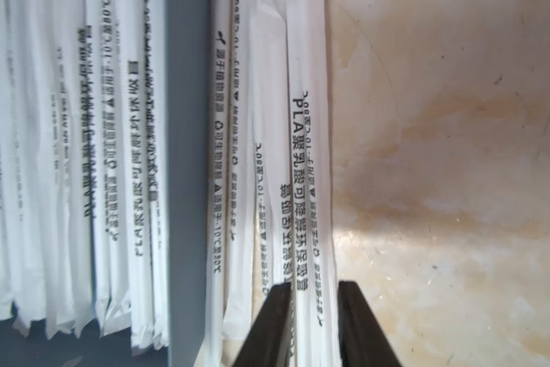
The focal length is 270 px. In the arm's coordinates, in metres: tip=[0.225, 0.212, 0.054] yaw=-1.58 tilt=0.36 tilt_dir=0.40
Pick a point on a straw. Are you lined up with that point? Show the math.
Straw: pixel (307, 163)
Where the gripper would land: (322, 245)
Gap right in the image ≈ -0.008 m
Gap up in the image ≈ 0.040 m
Image right, in the arm's axes = (cos(yaw), sin(yaw)) = (cos(-1.58), sin(-1.58)) = (-0.009, -1.000)
Image up, in the arm's axes = (-sin(yaw), cos(yaw)) = (1.000, -0.009)
Move = gap right × image right + gap up × image up = -0.008 × (-0.009, -1.000) + 0.040 × (1.000, -0.009) = (0.040, 0.008) m
Goal = tip + move = (0.225, 0.212) + (0.040, 0.008) = (0.265, 0.220) m
Distance to move = √(0.040² + 0.008²) = 0.041 m
Lined up (within 0.02 m)? 0.041 ≥ 0.02, so no
